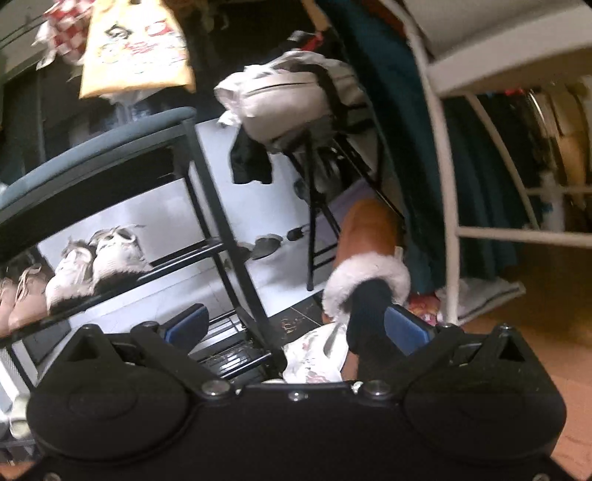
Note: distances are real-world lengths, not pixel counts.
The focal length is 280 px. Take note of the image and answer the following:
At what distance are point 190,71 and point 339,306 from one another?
27.59 inches

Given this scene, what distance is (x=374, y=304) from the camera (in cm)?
39.7

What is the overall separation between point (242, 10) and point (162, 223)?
161.9cm

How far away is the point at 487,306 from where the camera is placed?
374mm

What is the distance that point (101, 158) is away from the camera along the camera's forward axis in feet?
1.050

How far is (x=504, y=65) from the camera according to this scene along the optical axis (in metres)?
0.192

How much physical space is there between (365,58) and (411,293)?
1.410ft

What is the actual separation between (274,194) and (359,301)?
156.3 cm

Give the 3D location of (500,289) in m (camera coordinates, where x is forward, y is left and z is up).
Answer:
(0.385, -0.357, -0.083)

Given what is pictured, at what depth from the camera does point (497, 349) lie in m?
0.062

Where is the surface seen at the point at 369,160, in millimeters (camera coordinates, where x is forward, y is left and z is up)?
(706, -195, 221)

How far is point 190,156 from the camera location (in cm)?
38.7

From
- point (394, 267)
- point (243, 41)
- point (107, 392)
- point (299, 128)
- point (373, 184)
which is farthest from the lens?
point (243, 41)

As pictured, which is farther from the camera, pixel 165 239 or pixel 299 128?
pixel 165 239

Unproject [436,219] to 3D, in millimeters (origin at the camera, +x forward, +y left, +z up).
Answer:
(417, -231, 38)

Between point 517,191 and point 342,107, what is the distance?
40.4 centimetres

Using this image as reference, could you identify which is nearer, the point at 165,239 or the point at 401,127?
the point at 401,127

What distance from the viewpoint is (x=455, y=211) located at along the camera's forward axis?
34.6cm

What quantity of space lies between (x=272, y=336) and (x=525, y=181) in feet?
2.023

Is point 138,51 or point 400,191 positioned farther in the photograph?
point 138,51

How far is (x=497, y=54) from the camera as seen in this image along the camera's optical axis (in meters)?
0.190

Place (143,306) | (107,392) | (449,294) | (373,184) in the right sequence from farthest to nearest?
(143,306) > (373,184) > (449,294) > (107,392)

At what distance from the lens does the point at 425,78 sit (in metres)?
0.316
